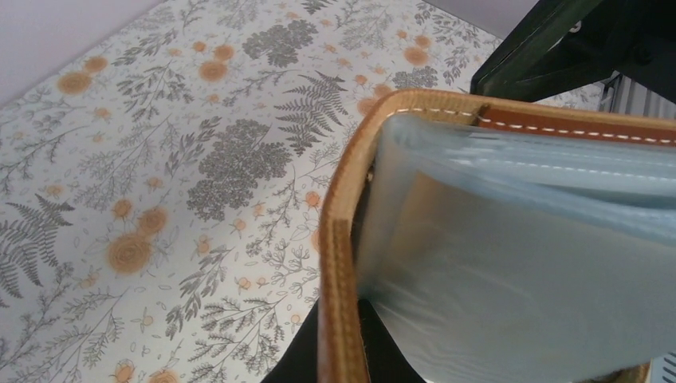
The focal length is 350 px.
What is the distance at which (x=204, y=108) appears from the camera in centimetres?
47.2

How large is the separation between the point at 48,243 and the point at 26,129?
0.162 m

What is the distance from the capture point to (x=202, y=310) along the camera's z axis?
1.175 feet

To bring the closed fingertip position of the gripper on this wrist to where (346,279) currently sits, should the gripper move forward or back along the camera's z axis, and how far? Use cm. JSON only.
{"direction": "back", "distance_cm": 2.3}

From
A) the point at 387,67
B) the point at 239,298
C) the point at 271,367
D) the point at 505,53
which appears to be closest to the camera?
the point at 505,53

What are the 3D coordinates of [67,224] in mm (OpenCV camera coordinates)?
(-302, 38, 378)

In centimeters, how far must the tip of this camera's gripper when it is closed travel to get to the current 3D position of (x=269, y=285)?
30.2

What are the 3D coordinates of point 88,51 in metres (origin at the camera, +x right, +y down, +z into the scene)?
(-0.361, -0.200, 0.490)

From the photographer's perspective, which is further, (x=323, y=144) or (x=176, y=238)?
(x=323, y=144)

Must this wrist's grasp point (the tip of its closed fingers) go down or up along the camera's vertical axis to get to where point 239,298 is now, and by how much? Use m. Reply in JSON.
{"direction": "down", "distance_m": 0.081}

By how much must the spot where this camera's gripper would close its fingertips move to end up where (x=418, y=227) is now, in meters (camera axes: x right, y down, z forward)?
(0.019, -0.025, -0.006)

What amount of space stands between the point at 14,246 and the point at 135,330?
6.40 inches

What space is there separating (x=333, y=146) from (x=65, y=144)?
1.096ft

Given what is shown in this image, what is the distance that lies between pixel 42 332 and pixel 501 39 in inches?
30.51

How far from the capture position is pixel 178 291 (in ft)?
1.191

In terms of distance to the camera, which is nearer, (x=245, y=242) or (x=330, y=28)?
(x=245, y=242)

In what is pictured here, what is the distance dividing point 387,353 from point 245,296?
0.338m

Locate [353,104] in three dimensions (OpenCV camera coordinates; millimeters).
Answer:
(21, -128, 511)

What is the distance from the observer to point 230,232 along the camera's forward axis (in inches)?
15.73

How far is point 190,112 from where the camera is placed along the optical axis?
46.6cm

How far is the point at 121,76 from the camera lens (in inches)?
18.85

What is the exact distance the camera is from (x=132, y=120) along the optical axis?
450 millimetres

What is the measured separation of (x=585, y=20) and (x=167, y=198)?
41.4 centimetres

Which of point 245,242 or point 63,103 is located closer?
point 245,242

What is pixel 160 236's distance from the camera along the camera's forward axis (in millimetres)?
387

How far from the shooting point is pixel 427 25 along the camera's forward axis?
61.7 centimetres

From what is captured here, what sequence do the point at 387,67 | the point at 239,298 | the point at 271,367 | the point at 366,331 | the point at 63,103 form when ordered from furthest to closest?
the point at 387,67
the point at 63,103
the point at 239,298
the point at 271,367
the point at 366,331
